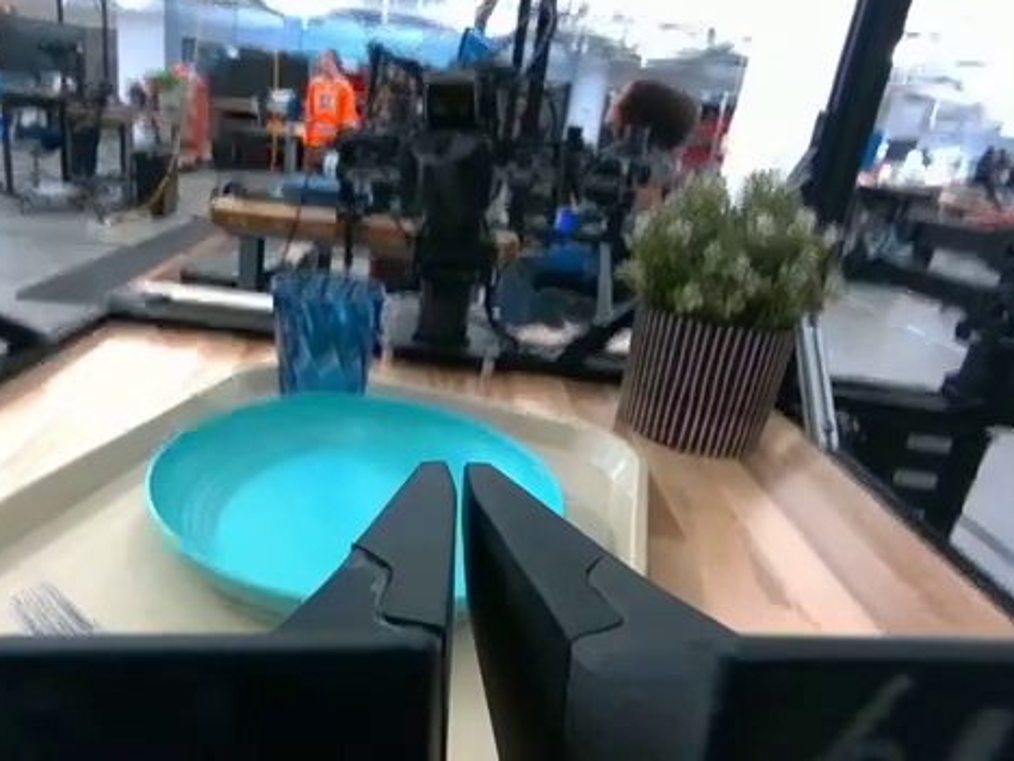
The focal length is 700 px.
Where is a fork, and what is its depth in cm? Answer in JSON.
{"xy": [46, 612], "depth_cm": 34.7}
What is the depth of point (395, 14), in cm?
474.9
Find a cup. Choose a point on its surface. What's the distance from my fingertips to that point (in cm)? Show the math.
Where the fingertips would meet: at (474, 498), depth ≈ 11.0 cm
Cup: at (326, 302), depth ≈ 53.8 cm
Forward = object depth − fingertip depth = 53.8 − 11.0 = 42.8 cm
Right of the fingertips ≈ -7.4 cm
Down from the fingertips ≈ -7.5 cm
Straight-line distance = √(forward² + right² + down²) = √(42.8² + (-7.4)² + (-7.5)²) = 44.1 cm
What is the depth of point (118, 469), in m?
0.481
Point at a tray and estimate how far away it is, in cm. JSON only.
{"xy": [61, 543], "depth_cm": 41.0}
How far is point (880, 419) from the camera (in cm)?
75.5
